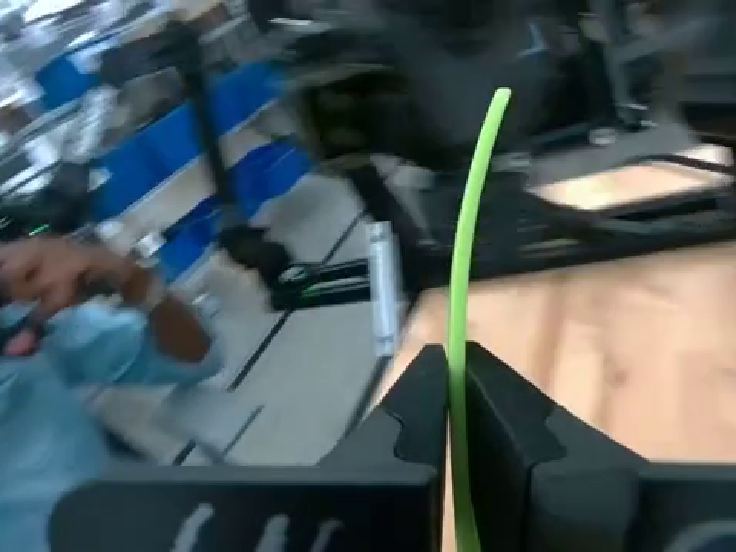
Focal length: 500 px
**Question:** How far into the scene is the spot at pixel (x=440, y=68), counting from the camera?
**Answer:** Around 7.0 in.

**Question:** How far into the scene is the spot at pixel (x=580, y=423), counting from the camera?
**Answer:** Around 2.6 in.

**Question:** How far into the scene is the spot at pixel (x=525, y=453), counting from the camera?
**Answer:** Around 2.4 in.

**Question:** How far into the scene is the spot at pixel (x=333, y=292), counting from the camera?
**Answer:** Around 28.5 in.

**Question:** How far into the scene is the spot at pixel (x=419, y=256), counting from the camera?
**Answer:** Around 23.6 in.

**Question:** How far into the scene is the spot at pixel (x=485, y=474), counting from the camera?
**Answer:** Around 3.0 in.

